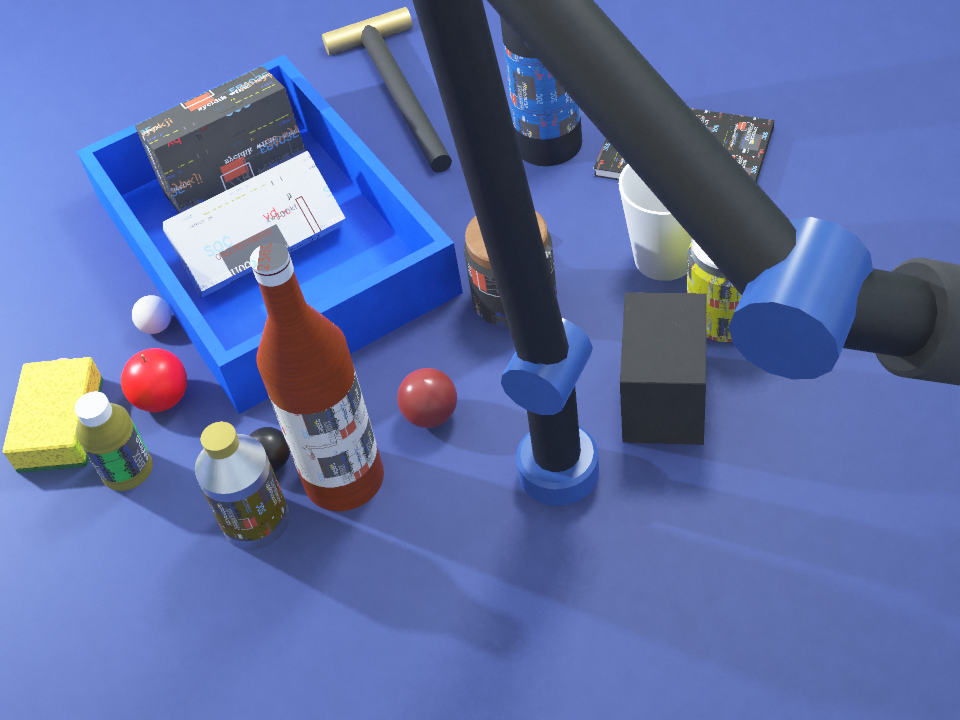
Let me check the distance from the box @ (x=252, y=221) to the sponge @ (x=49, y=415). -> About 0.29 m.
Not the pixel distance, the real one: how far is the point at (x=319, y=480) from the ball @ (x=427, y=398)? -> About 0.13 m.
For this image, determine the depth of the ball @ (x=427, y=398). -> About 1.23 m.
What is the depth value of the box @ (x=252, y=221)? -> About 1.39 m.
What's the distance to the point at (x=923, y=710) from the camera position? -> About 1.04 m.
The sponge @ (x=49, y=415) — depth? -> About 1.28 m.
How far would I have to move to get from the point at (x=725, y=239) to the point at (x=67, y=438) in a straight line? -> About 0.80 m.
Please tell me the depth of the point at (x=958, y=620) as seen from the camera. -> About 1.09 m.
